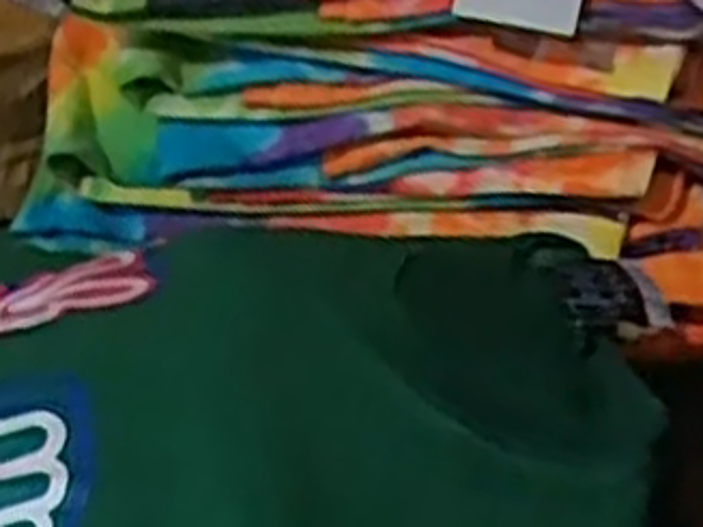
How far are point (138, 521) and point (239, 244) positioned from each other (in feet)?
0.488

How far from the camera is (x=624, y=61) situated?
57.7cm

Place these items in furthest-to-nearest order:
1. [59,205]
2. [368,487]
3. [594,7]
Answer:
[59,205] > [594,7] > [368,487]

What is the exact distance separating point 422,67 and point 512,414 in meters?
0.177

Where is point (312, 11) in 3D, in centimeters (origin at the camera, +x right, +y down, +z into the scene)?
(-1.6, -10.2, 57.8)

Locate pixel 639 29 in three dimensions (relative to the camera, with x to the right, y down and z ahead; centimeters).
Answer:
(11.6, -9.4, 57.6)

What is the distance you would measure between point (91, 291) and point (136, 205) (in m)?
0.082

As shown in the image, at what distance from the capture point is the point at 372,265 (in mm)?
535

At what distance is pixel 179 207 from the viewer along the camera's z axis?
0.640m

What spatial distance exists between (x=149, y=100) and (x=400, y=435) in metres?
0.224

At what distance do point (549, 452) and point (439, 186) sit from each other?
180 mm

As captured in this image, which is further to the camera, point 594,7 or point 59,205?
point 59,205

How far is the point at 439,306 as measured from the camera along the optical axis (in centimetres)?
51.7

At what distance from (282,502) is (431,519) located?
0.046m

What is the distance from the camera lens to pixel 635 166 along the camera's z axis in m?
0.602

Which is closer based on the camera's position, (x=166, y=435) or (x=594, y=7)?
(x=166, y=435)

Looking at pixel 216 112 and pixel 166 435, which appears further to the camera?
pixel 216 112

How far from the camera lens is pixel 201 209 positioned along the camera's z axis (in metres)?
0.642

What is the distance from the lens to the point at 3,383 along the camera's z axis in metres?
0.503

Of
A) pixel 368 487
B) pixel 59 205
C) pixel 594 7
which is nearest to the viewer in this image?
pixel 368 487

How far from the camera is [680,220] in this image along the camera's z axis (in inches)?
24.52

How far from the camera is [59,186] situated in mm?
647

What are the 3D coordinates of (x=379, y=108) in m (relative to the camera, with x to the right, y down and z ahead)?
(0.012, -0.065, 0.602)
